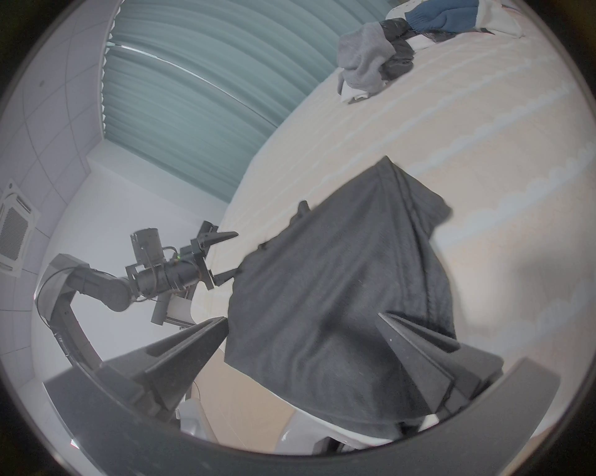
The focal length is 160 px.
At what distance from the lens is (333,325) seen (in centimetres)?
11.9

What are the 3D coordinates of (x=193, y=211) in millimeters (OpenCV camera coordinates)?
(-1589, -408, 2188)

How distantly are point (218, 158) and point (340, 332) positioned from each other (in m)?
2.24

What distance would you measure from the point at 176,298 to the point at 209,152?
6.482 feet

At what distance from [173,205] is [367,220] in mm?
2725

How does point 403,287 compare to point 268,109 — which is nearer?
point 403,287

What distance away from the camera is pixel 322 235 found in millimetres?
177

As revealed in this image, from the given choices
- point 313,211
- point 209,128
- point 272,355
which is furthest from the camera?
point 209,128

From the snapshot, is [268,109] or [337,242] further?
[268,109]

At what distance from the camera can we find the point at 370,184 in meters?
0.15

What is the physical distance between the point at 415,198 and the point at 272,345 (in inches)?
7.83

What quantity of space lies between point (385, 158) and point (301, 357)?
21.4 cm

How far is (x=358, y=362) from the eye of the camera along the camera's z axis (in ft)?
0.30

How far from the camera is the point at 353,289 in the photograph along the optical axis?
0.398 ft

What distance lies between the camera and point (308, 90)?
42.72 inches

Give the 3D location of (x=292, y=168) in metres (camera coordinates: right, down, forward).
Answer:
(-0.014, -0.181, 0.394)

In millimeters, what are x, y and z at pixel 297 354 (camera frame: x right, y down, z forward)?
(0, 107, 128)

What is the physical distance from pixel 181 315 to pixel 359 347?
2.54m

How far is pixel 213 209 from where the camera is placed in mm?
2397

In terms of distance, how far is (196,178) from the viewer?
208.4cm

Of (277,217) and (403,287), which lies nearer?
(403,287)

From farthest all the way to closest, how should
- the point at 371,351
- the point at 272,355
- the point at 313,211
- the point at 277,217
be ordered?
the point at 277,217
the point at 313,211
the point at 272,355
the point at 371,351

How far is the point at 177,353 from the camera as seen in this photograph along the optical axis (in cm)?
4.5
